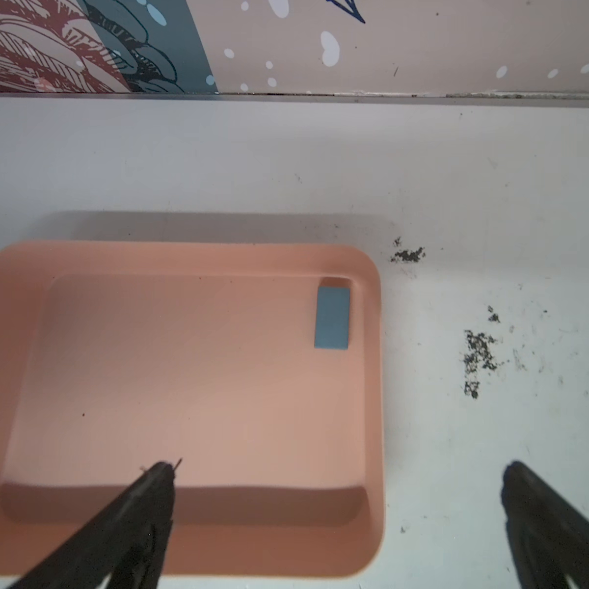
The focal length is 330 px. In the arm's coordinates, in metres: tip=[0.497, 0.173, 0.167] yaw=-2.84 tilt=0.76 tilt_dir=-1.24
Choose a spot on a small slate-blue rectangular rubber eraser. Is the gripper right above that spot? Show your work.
Small slate-blue rectangular rubber eraser: pixel (332, 318)
Going straight down, the gripper lands at: (344, 432)
Offset right in the picture ≈ -0.009 m
Offset up in the picture ≈ 0.074 m
Picture right, in the arm's axes = (cos(yaw), sin(yaw)) = (cos(-2.84), sin(-2.84)) = (-0.955, -0.297)
Picture up, in the arm's axes = (-sin(yaw), cos(yaw)) = (0.297, -0.955)
Move = offset right × picture right + offset up × picture up = -0.009 × (-0.955, -0.297) + 0.074 × (0.297, -0.955) = (0.031, -0.068) m
Goal = tip + move = (0.497, 0.173) + (0.031, -0.068) = (0.528, 0.105) m
Distance to move = √(0.031² + (-0.068)²) = 0.075 m
Lined up (within 0.02 m)? 0.075 ≥ 0.02, so no
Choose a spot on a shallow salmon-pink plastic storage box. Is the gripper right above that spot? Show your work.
Shallow salmon-pink plastic storage box: pixel (186, 258)
Going straight down, the gripper lands at: (344, 432)
Offset right in the picture ≈ -0.118 m
Offset up in the picture ≈ 0.112 m
Picture right, in the arm's axes = (cos(yaw), sin(yaw)) = (cos(-2.84), sin(-2.84)) = (-0.955, -0.297)
Picture up, in the arm's axes = (-sin(yaw), cos(yaw)) = (0.297, -0.955)
Move = offset right × picture right + offset up × picture up = -0.118 × (-0.955, -0.297) + 0.112 × (0.297, -0.955) = (0.146, -0.072) m
Goal = tip + move = (0.497, 0.173) + (0.146, -0.072) = (0.643, 0.101) m
Distance to move = √(0.146² + (-0.072)²) = 0.163 m
Lined up (within 0.02 m)? 0.163 ≥ 0.02, so no
